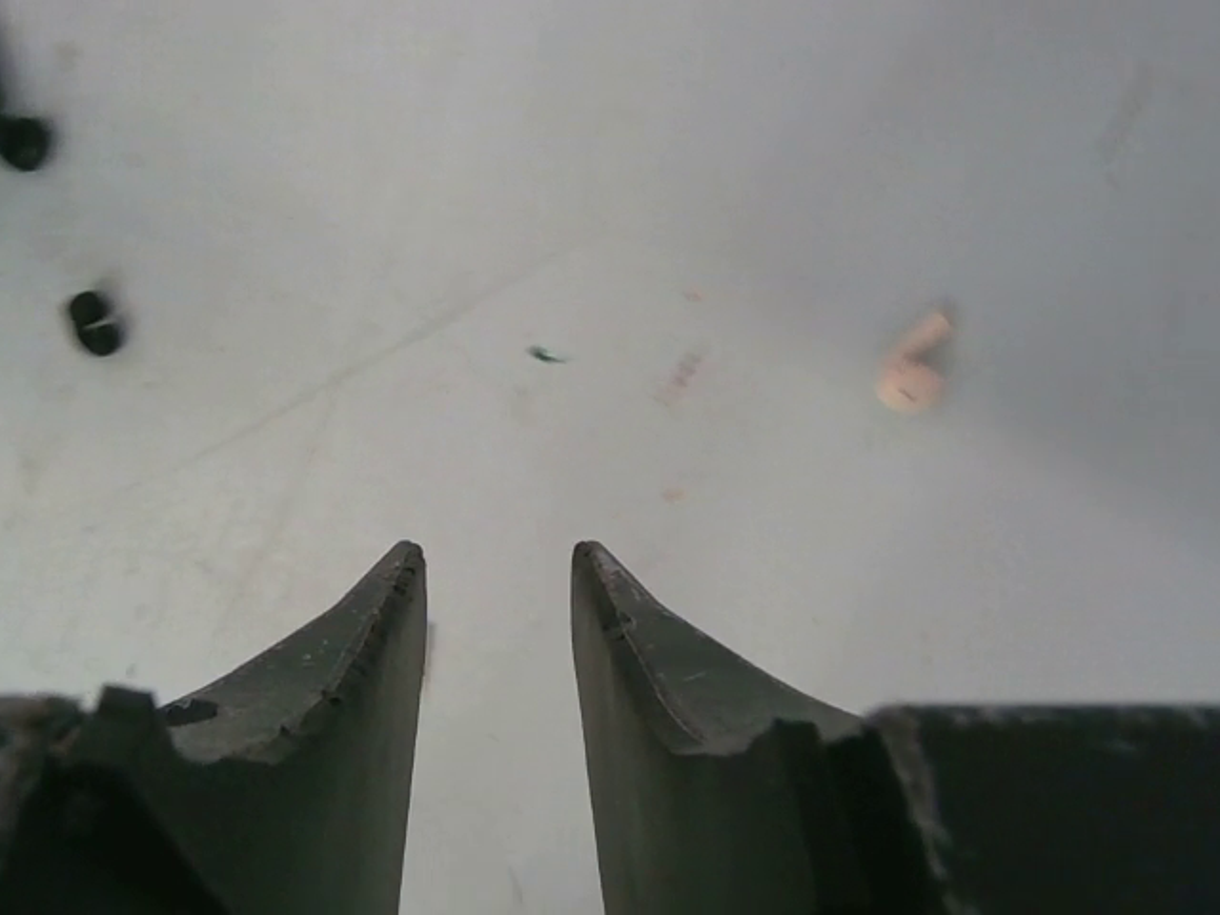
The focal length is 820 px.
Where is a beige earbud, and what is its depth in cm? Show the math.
Location: (910, 386)
Opposite edges: (903, 410), (932, 312)
Span in the image = sqrt((932 - 903)^2 + (410 - 312)^2) = 102 px
Physical span: about 3.0 cm
Distance from the camera = focal length * physical span / span in the image = 820 * 3.0 / 102 = 24.1 cm
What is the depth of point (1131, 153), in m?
0.229
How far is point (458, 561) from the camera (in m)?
0.293
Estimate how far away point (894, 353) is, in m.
0.248
